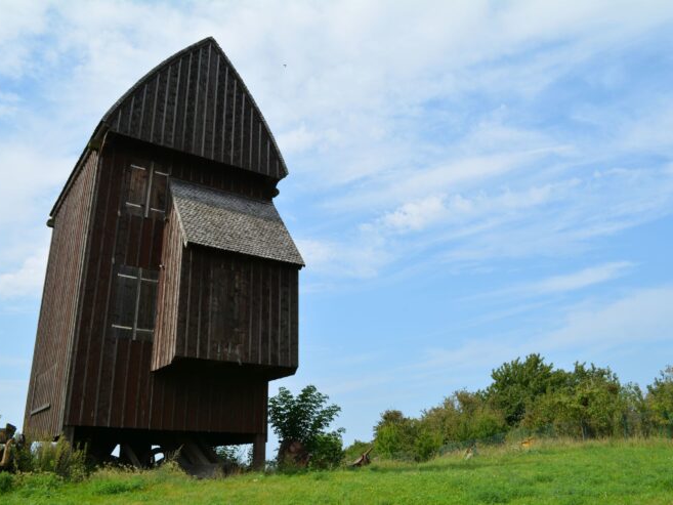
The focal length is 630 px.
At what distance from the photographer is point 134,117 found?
19832 millimetres

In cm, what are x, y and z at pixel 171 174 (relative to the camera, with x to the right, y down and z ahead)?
(-544, -256, 2054)

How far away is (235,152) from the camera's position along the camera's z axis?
21.8 meters

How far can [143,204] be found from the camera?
64.7ft

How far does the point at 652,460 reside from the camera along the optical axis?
20.3 m

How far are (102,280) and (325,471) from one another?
28.0ft

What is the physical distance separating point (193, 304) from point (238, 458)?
699 cm

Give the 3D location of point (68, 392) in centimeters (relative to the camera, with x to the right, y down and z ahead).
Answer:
(-735, 384, 1704)

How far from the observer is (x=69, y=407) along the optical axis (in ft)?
55.5

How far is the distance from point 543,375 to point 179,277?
4864 cm

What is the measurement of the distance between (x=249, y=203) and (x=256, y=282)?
11.8ft

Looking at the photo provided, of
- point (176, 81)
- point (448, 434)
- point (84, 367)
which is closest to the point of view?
point (84, 367)

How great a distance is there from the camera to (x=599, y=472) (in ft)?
55.5

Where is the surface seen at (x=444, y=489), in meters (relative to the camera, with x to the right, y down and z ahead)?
(2.33, 5.14, 13.60)

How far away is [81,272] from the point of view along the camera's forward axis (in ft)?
59.7

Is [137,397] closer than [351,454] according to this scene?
Yes

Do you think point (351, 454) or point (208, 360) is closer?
point (208, 360)

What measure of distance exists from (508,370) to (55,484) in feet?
172

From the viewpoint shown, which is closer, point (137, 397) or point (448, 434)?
point (137, 397)

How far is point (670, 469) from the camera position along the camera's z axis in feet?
55.5

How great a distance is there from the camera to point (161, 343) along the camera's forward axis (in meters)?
18.0

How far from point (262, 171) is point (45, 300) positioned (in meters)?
9.80

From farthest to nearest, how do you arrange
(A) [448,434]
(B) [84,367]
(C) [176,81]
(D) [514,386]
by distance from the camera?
(D) [514,386] > (A) [448,434] > (C) [176,81] > (B) [84,367]
